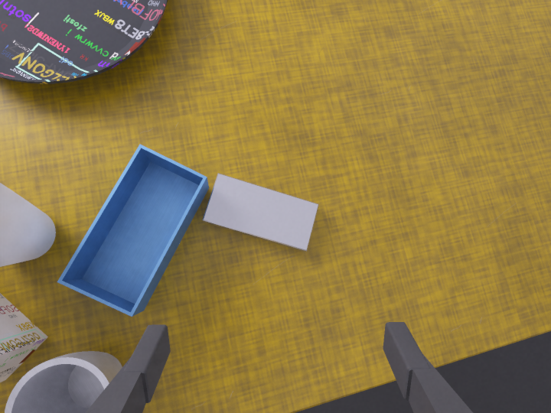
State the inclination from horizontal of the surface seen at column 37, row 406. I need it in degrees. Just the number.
82
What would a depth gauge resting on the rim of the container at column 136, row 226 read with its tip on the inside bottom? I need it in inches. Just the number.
1.4
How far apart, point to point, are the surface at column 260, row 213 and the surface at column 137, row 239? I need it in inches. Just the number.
4.1
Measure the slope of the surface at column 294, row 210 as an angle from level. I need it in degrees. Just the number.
0
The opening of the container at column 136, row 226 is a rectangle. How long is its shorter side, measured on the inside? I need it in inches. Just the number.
2.0
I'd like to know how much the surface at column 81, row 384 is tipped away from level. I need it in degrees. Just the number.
0
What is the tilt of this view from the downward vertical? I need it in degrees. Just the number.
13
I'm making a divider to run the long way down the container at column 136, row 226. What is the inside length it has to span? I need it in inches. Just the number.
4.3
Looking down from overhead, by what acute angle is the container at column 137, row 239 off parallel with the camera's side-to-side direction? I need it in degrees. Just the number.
65
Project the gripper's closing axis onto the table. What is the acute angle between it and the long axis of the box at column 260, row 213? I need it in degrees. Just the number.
16
